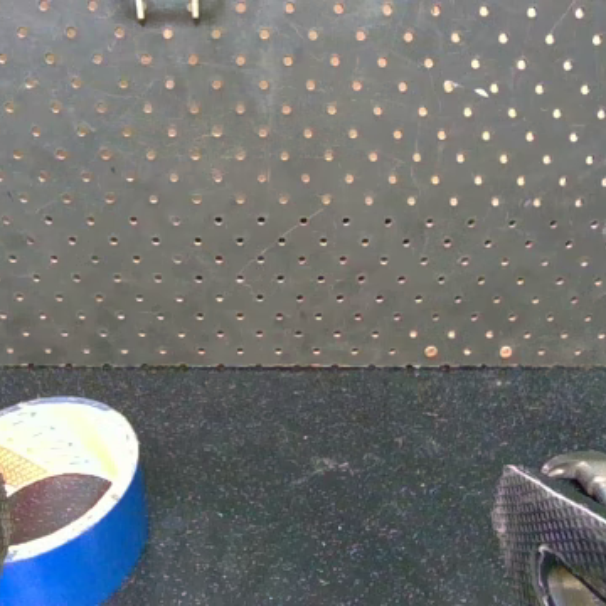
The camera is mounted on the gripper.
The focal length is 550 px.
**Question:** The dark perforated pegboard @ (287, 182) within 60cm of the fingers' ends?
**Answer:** yes

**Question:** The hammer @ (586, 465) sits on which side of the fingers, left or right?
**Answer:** Pretty sure it's right.

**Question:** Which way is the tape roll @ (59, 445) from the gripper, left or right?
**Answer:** Left.

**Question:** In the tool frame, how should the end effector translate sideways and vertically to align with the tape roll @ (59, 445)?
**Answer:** The gripper should go 10.2cm to the left and 12.2cm down.

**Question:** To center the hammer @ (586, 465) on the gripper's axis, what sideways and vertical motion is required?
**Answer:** The in-plane displacement from the gripper axis to the hammer @ (586, 465) amounts to 16.6cm to the right and 12.7cm down.

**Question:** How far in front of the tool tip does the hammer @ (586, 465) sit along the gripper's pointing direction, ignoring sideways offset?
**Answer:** It's 13.6cm.

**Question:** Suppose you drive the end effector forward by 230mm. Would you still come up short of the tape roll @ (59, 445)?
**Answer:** no

